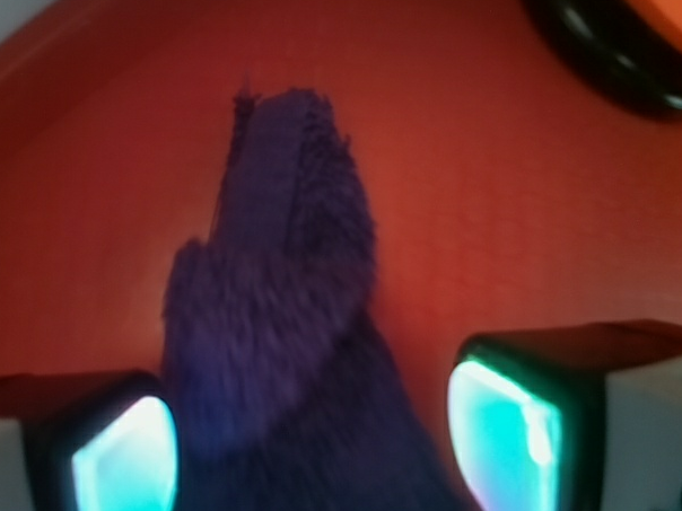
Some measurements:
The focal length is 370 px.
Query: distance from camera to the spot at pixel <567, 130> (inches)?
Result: Around 4.3 in.
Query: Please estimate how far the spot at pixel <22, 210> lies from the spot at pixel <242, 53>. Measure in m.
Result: Looks like 0.068 m.
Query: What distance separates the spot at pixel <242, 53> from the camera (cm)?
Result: Roughly 9.5 cm from the viewpoint.
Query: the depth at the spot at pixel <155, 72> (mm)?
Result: Looks like 90 mm.
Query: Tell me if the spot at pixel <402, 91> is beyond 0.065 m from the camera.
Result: Yes
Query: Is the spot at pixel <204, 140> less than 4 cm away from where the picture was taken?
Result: No
